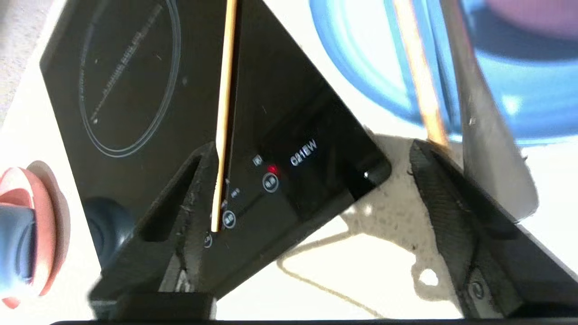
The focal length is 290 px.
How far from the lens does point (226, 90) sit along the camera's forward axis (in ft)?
0.744

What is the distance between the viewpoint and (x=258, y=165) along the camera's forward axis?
0.209 meters

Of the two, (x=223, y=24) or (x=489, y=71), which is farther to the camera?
(x=223, y=24)

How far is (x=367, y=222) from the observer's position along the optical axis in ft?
0.564

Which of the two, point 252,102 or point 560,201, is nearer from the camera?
point 560,201

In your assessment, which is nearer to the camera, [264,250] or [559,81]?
[559,81]

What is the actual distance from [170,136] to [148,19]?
0.395 feet

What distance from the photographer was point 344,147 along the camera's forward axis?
177 millimetres

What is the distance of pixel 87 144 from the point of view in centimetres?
34.3

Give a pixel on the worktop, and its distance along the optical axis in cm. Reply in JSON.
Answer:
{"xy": [361, 252], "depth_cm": 17.4}

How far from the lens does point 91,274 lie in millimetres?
342

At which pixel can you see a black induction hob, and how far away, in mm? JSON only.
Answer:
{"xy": [135, 90], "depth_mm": 292}

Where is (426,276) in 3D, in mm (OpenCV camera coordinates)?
(74, 58, 155)

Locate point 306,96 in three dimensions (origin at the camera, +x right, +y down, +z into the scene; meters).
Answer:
(0.013, -0.046, 0.191)

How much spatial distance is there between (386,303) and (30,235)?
407 mm

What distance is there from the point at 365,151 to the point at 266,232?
0.088 metres

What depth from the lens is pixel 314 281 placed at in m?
0.188

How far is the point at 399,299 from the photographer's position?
162mm

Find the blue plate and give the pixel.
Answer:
(533, 113)

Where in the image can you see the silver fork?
[483,127]

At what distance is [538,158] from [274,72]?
0.508 feet
